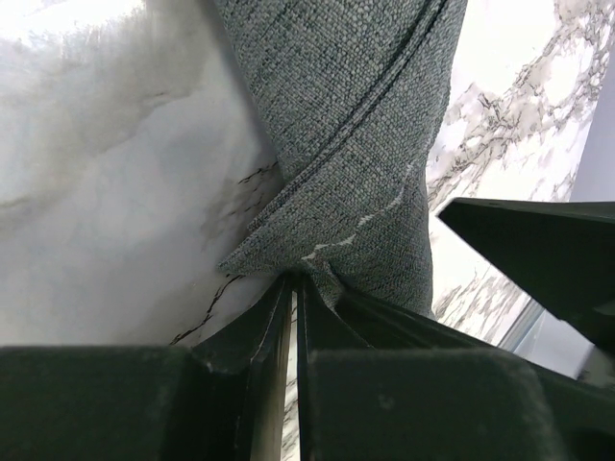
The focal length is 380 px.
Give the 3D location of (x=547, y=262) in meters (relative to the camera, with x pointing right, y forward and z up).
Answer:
(0.090, 0.142, -0.010)

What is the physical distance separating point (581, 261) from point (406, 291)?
0.063 meters

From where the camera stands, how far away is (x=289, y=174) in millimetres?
104

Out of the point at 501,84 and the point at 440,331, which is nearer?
the point at 440,331

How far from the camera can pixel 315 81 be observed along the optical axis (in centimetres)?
8.6

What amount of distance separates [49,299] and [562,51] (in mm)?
363

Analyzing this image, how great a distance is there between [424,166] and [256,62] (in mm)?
55

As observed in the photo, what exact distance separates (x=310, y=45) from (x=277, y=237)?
52 millimetres

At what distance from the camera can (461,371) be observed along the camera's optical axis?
32mm

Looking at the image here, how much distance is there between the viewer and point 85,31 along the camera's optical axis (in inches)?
3.16

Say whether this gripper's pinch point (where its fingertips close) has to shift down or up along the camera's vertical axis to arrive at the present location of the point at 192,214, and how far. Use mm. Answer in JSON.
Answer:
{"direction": "up", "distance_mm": 25}

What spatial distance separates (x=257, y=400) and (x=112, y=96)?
0.077 meters

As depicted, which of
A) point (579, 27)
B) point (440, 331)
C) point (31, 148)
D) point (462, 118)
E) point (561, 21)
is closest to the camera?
point (31, 148)

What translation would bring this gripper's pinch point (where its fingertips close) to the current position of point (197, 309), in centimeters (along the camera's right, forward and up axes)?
(-3.2, -2.2, -0.7)

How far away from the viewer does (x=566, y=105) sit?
13.49 inches

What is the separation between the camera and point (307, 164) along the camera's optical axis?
99 mm

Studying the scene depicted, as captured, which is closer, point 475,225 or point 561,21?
point 475,225

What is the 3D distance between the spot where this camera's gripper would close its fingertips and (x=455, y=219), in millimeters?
75

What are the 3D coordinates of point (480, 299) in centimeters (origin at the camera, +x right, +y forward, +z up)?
(16.5, 36.3, -6.2)

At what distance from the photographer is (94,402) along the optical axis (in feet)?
0.101

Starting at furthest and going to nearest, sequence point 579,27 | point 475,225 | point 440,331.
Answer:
point 579,27 > point 475,225 > point 440,331

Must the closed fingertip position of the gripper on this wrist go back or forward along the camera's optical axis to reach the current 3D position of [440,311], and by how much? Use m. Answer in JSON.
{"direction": "forward", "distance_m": 0.145}

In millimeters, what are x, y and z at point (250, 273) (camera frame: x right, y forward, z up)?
(-20, 129, -13)

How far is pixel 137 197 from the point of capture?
0.330ft

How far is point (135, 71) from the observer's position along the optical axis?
0.090m

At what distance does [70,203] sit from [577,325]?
0.586ft

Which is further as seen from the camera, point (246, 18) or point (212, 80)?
point (212, 80)
